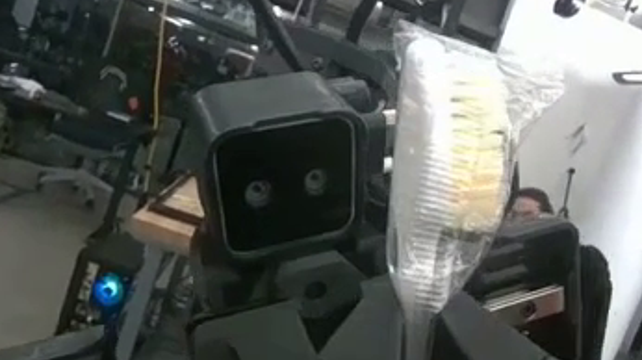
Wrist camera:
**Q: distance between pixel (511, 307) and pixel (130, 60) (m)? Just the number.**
4.703

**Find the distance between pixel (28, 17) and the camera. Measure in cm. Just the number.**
442.7

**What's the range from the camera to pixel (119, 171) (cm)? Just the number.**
431.7

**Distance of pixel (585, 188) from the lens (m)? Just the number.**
4.883

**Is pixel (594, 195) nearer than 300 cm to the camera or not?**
nope

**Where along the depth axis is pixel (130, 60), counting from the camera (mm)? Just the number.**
4565

